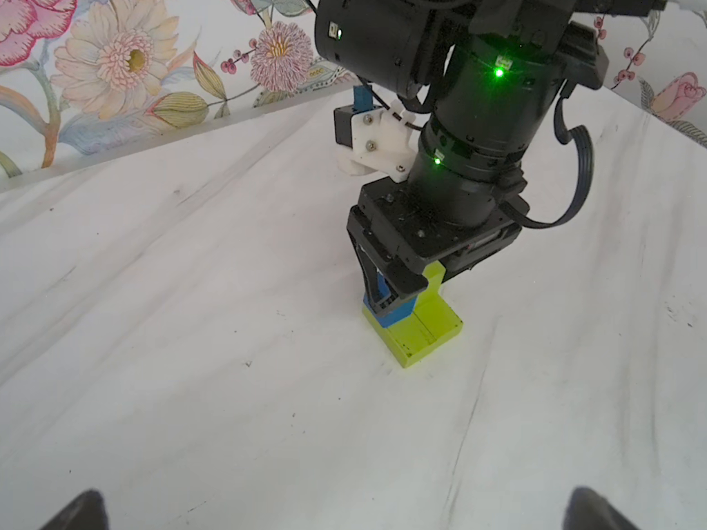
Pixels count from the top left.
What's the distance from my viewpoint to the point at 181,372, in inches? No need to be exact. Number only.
14
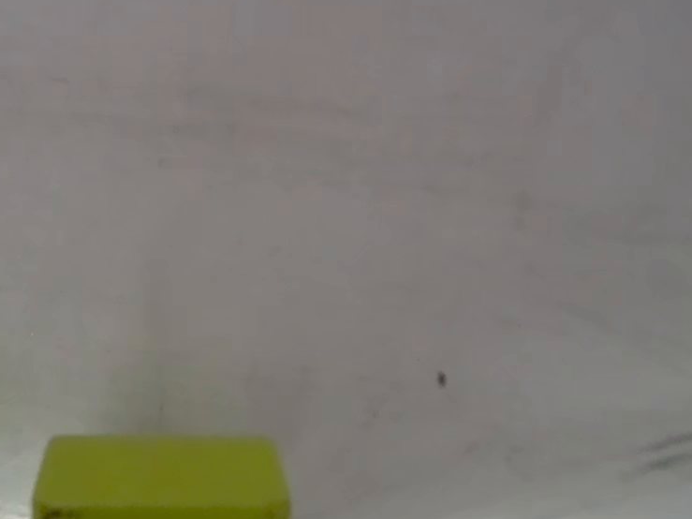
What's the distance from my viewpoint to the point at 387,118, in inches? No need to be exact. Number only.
4
